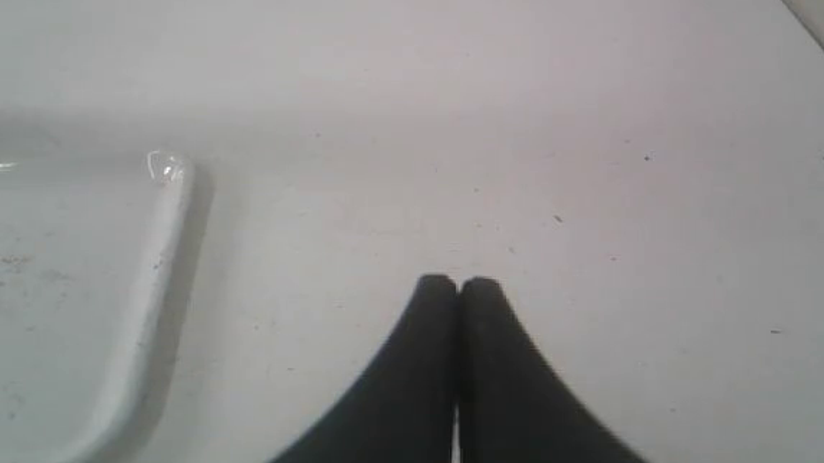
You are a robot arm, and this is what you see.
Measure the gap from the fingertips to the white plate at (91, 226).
0.306m
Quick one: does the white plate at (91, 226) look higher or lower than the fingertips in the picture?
higher
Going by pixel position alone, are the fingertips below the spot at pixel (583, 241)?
yes
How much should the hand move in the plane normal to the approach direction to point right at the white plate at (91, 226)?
left by 0.183m / down by 0.095m
